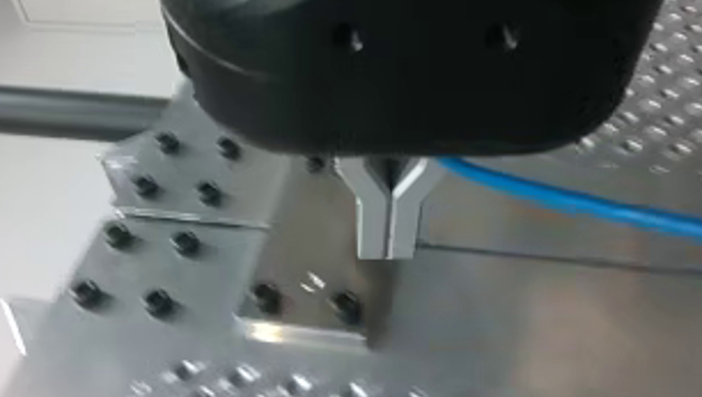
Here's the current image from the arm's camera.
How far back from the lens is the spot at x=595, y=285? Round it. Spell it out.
Twenty-six centimetres

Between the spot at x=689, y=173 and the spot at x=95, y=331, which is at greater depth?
The spot at x=689, y=173

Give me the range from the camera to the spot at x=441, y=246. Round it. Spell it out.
Twenty-eight centimetres

